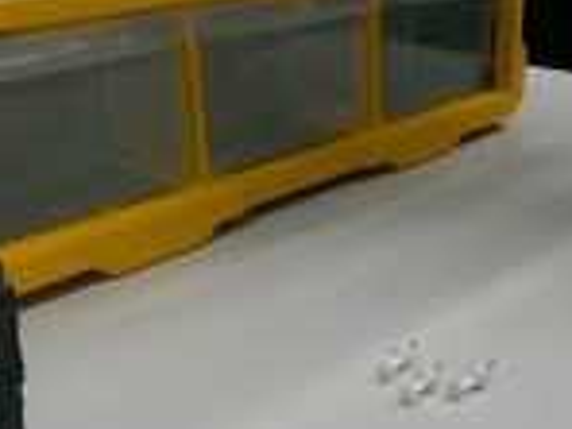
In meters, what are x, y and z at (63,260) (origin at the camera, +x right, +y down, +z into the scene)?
(-0.090, 0.019, 0.351)

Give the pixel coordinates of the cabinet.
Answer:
(114,9)

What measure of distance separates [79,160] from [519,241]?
200 millimetres

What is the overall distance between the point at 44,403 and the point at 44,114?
0.120 meters

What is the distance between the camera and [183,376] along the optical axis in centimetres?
29.3

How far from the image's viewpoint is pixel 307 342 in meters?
0.311

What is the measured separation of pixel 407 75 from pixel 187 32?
0.540ft

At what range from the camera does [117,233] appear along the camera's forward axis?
14.34 inches

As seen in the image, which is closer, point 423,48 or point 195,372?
point 195,372

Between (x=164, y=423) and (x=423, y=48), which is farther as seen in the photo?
(x=423, y=48)

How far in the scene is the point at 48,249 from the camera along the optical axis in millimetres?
345

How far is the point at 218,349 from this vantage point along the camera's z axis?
31.0 centimetres

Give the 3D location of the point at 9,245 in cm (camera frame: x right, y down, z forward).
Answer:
(-10.9, 1.3, 34.4)

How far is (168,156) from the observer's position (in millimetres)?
390

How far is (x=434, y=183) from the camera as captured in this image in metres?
0.462

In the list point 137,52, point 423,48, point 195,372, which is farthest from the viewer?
point 423,48

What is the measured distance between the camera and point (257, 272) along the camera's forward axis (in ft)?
1.210

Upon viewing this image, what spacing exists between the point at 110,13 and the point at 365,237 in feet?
0.495
